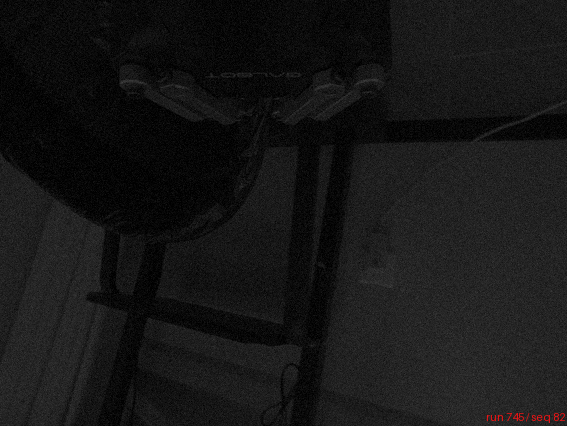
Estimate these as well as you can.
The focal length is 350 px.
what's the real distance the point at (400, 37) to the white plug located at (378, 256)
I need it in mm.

470 mm.

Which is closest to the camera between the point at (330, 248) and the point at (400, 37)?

The point at (400, 37).

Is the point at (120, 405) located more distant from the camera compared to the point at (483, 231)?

Yes.

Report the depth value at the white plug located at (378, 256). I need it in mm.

823 mm.

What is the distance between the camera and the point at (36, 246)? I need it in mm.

1168 mm.

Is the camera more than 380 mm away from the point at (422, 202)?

Yes.

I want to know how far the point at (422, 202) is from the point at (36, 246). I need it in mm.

1226 mm.

